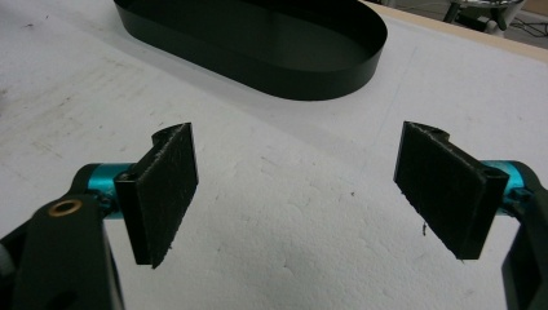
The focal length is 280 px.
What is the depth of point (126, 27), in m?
0.289
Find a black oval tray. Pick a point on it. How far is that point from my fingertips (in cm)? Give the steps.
Where the fingertips would meet: pixel (295, 171), depth ~ 11.2 cm
Black oval tray: pixel (297, 48), depth ~ 28.6 cm
Ahead = object depth - fingertip depth = 28.6 - 11.2 = 17.4 cm
Right of the fingertips ~ 1.6 cm
Down from the fingertips ~ -11.5 cm
Total distance = sqrt(ahead**2 + right**2 + down**2) = sqrt(17.4**2 + 1.6**2 + (-11.5)**2) = 20.9 cm
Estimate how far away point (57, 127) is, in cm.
20.8
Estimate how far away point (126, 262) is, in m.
0.149
